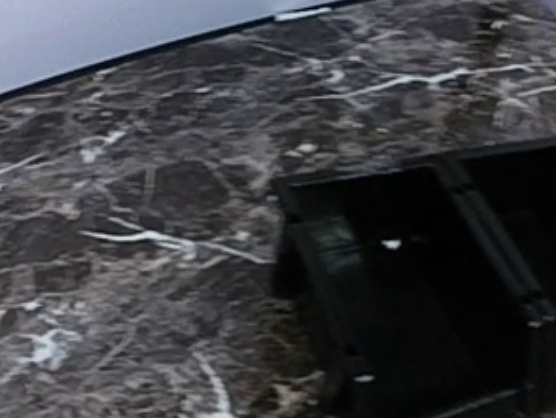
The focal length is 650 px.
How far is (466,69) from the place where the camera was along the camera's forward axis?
0.640 m

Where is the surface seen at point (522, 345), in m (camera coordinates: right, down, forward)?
(0.141, 0.080, 0.352)

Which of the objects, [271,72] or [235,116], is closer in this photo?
[235,116]

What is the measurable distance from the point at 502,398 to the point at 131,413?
216 millimetres

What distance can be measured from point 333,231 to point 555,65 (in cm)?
40.3

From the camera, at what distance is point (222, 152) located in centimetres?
51.8

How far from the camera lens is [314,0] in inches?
28.09

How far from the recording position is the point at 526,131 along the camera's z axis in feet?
1.925

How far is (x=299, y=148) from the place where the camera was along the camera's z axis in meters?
0.531

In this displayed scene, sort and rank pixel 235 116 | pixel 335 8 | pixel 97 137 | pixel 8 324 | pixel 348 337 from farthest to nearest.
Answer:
pixel 335 8 > pixel 235 116 > pixel 97 137 > pixel 8 324 > pixel 348 337

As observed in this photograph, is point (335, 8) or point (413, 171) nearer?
point (413, 171)

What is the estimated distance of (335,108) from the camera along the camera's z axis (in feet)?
1.870

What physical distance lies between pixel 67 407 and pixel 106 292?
0.086m

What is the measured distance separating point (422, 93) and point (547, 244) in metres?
0.198

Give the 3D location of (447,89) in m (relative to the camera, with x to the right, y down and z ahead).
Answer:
(0.165, -0.117, 0.613)

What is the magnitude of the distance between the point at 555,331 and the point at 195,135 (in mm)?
317

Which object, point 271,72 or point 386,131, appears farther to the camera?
point 271,72

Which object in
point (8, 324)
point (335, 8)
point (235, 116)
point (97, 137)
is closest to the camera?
point (8, 324)

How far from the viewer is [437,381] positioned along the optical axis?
1.317ft

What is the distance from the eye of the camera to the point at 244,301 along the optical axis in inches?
16.86

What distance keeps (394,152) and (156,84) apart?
0.714 ft

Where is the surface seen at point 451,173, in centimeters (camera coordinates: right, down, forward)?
(11.4, -2.4, 41.6)

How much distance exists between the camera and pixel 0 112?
518mm
